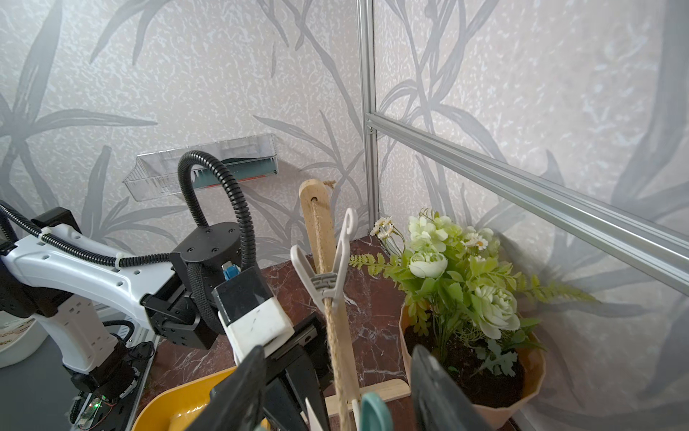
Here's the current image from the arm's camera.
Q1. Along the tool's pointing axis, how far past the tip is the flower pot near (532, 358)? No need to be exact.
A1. approx. 7 in

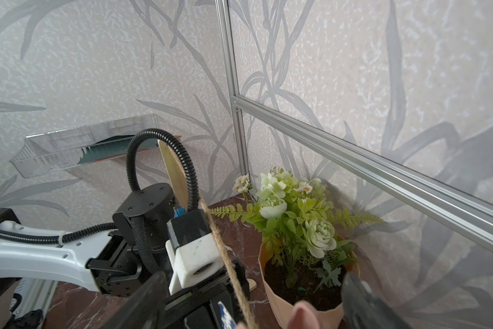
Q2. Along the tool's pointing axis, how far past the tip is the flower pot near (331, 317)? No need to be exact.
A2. approx. 6 in

